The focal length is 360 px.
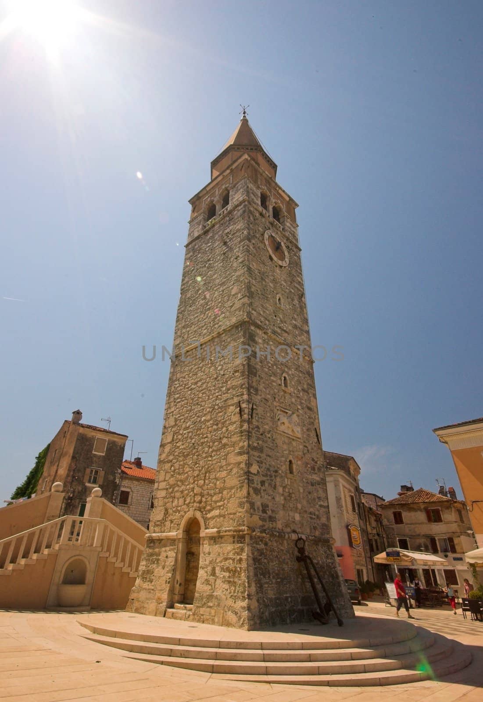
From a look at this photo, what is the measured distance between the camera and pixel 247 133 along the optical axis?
19.8 metres

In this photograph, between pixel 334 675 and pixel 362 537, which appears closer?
pixel 334 675

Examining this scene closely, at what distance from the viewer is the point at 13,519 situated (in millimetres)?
12453

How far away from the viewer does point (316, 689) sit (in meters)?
5.04

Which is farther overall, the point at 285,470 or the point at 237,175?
the point at 237,175

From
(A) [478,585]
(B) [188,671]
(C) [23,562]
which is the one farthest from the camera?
(A) [478,585]

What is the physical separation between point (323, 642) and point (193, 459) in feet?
18.6

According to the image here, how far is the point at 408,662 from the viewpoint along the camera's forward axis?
599 centimetres

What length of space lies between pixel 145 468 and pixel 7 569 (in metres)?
20.8

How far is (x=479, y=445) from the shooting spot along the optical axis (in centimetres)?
1695

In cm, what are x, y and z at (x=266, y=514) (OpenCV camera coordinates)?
(65, 417, 926)

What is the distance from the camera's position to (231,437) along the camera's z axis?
10.0 m

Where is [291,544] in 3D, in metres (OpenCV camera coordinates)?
(1.33, 5.15, 9.69)

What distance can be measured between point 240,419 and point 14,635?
6227 mm

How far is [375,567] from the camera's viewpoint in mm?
27766

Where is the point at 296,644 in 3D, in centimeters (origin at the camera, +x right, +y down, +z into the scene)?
(93, 496, 614)

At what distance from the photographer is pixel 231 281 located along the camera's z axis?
13.1m

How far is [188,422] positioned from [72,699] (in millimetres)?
8103

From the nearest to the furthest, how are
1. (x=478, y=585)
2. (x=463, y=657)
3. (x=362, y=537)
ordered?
1. (x=463, y=657)
2. (x=478, y=585)
3. (x=362, y=537)

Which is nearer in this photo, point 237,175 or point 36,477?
point 237,175

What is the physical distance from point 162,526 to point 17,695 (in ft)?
23.9

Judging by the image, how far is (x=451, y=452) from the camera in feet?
58.1

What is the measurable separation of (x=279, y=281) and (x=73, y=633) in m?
12.0
